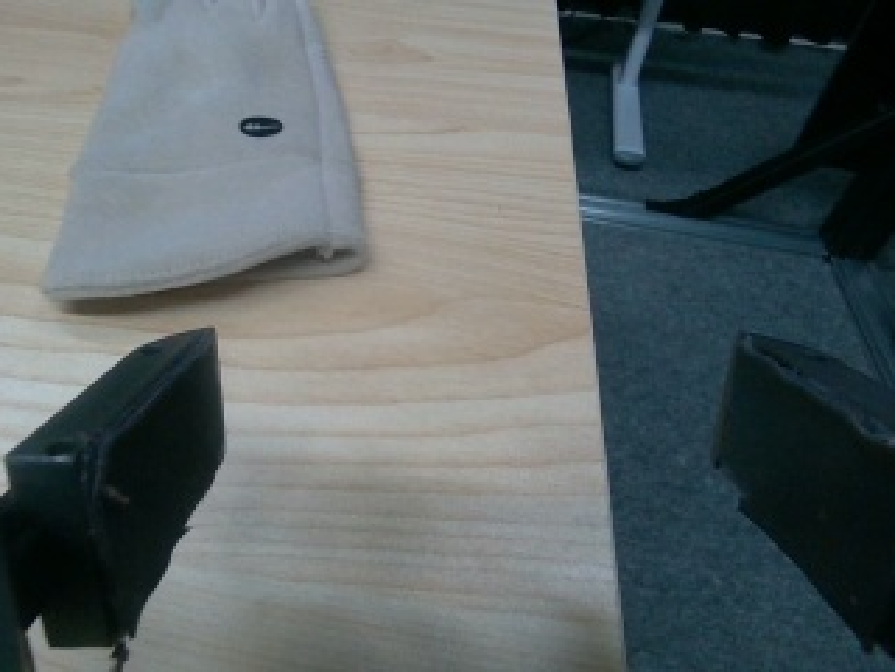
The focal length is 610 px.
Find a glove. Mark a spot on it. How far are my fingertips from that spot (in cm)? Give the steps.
Where the fingertips would meet: at (455, 371), depth ≈ 11.2 cm
Glove: at (216, 183), depth ≈ 18.6 cm
Forward = object depth - fingertip depth = 18.6 - 11.2 = 7.4 cm
Right of the fingertips ≈ -6.7 cm
Down from the fingertips ≈ -5.3 cm
Straight-line distance = √(forward² + right² + down²) = √(7.4² + (-6.7)² + (-5.3)²) = 11.3 cm
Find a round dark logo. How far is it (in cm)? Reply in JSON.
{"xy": [261, 127], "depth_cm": 20.7}
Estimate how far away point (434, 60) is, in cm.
28.1
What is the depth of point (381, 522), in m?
0.126
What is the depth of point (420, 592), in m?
0.117
